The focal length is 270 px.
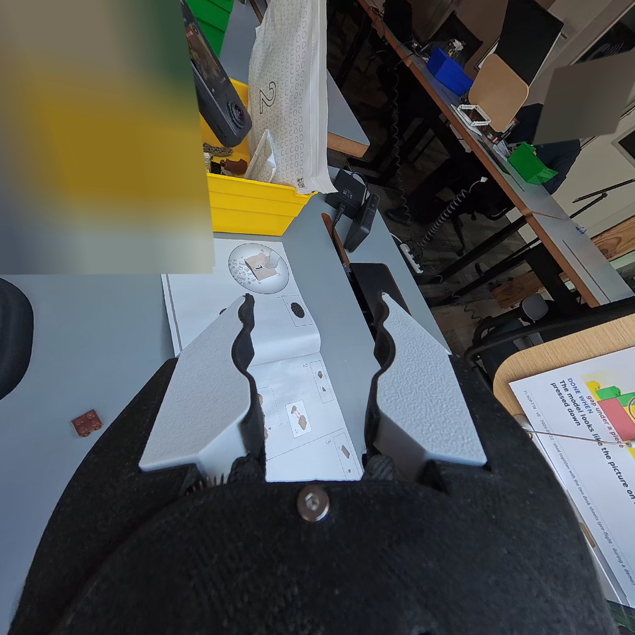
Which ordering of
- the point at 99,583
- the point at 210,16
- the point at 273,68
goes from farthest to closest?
the point at 210,16 > the point at 273,68 > the point at 99,583

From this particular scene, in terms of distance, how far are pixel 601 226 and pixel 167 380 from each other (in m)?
4.682

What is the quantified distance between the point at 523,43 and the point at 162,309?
1966 mm

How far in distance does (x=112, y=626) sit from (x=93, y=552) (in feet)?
0.049

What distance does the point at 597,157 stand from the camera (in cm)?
308.6

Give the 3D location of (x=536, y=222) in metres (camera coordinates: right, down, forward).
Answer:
(1.020, -0.440, 1.238)

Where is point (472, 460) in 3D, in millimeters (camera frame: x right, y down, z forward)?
(35, 33, 61)

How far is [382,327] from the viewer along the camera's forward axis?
0.343ft

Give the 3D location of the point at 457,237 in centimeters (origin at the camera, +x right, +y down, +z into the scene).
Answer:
(137.7, -78.7, 262.6)

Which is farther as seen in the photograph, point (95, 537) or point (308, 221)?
point (308, 221)

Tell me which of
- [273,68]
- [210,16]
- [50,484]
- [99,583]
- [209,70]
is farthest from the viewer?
[210,16]

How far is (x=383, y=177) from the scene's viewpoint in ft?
7.738

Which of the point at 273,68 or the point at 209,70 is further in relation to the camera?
the point at 273,68

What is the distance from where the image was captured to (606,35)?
2.937 m

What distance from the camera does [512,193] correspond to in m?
1.305

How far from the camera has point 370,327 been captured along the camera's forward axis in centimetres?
44.8

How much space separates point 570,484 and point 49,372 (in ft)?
1.589

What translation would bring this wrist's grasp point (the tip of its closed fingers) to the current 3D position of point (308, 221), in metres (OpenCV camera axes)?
(-0.015, -0.163, 0.333)

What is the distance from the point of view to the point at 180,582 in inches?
1.61

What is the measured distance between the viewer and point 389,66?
1863 mm

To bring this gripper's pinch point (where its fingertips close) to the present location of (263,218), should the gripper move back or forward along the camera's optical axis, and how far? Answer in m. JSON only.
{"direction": "forward", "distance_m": 0.225}

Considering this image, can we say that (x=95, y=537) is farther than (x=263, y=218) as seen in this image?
No

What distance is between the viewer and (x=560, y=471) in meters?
0.257

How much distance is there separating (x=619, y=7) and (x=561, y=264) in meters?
4.086

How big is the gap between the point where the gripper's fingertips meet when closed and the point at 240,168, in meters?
0.395

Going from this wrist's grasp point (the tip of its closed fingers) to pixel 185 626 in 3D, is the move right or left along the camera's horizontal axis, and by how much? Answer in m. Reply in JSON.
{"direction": "left", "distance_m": 0.017}

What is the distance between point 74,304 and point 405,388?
32.3 centimetres
